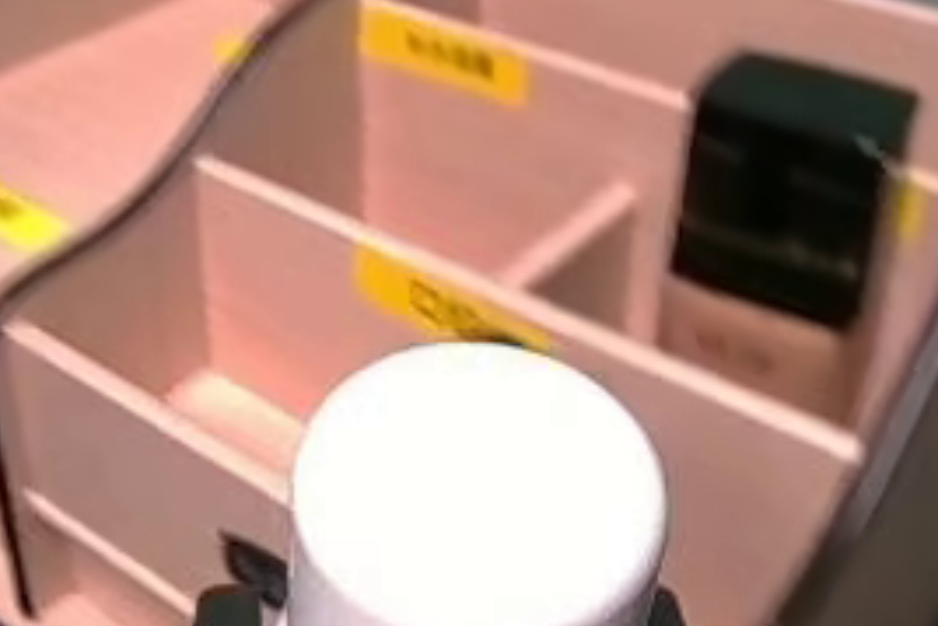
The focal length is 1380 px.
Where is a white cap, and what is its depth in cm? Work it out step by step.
Location: (477, 491)
Opposite edges: (290, 551), (657, 571)
Apparent size = √((657 − 290)² + (571 − 551)²) = 368 px
Real size ≈ 3.2 cm
Distance from the camera = focal length × real size / apparent size = 1380 × 3.2 / 368 = 12.0 cm
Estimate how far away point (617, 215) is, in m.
0.30
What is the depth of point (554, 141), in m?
0.32
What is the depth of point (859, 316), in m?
0.25
